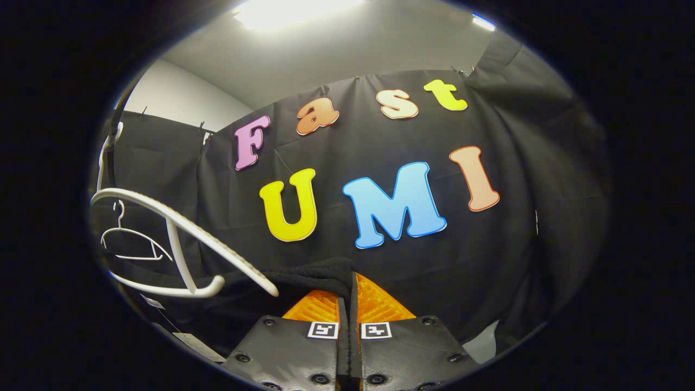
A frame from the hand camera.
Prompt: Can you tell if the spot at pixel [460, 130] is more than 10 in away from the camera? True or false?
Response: True.

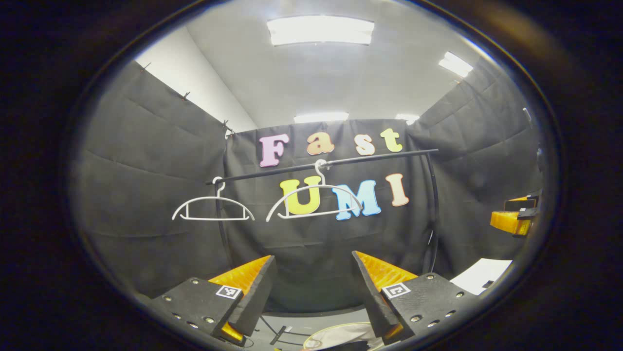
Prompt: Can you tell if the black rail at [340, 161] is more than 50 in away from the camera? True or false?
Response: False.

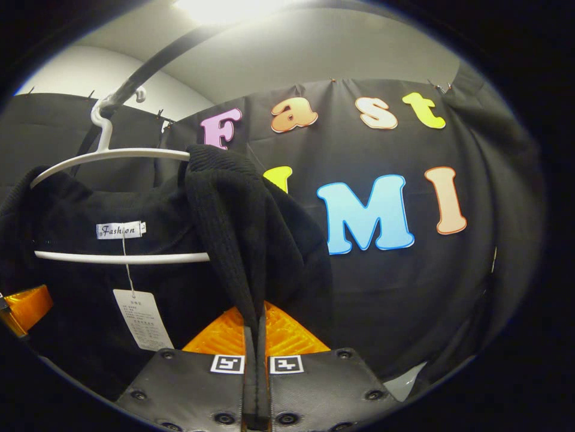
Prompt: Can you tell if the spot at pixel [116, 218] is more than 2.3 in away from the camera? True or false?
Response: True.

